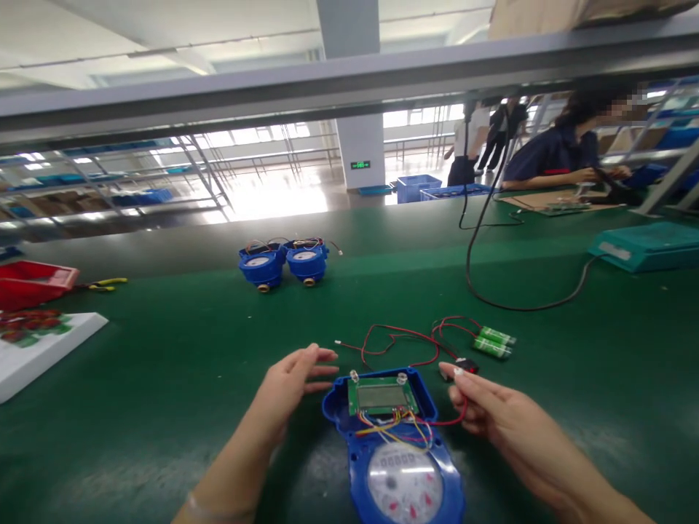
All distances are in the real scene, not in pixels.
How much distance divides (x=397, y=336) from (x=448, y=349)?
8.3 centimetres

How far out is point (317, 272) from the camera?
549 mm

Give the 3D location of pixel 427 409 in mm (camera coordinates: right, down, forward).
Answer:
(76, 190, 226)

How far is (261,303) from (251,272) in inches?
3.81

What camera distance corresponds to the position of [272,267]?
550 millimetres

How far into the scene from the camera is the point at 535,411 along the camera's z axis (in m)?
0.209

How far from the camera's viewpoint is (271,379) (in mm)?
260

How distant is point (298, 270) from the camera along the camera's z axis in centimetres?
52.8

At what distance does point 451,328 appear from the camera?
0.400 metres

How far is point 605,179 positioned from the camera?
0.840 m

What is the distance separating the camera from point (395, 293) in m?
0.516

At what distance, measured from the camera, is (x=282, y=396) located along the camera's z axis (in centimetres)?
23.7

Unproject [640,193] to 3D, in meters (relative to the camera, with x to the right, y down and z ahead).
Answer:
(1.003, -0.314, 0.808)

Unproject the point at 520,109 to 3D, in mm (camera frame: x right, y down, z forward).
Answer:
(2858, -3392, 3917)
